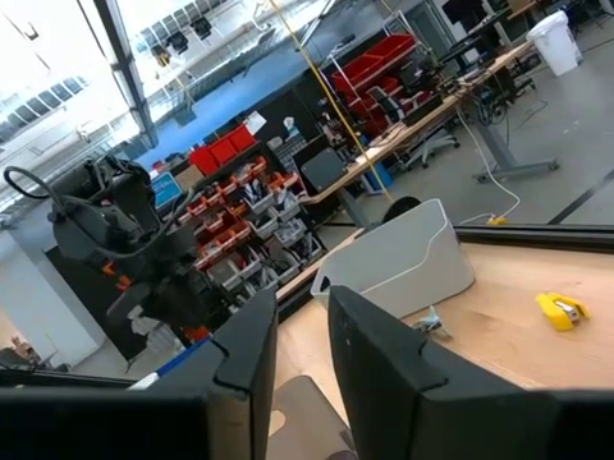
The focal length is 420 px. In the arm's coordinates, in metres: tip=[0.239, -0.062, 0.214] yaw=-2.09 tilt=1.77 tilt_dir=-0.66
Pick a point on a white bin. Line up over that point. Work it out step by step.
White bin: at (430, 270)
Spot straight below the gripper: below the picture
Offset right in the picture: about 0.115 m
Offset up in the picture: about 0.369 m
Picture right, in the arm's axes = (cos(yaw), sin(yaw)) = (cos(-2.09), sin(-2.09)) = (-0.496, -0.868)
Picture up, in the arm's axes = (-sin(yaw), cos(yaw)) = (0.868, -0.496)
Move = offset right * picture right + offset up * picture up = 0.115 * (-0.496, -0.868) + 0.369 * (0.868, -0.496) = (0.263, -0.283) m
New position = tip + move = (0.239, -0.062) + (0.263, -0.283) = (0.502, -0.345) m
Distance to move = sqrt(0.263^2 + (-0.283)^2) = 0.386 m
Lined up before moving (within 0.02 m)? 0.386 >= 0.02, so no
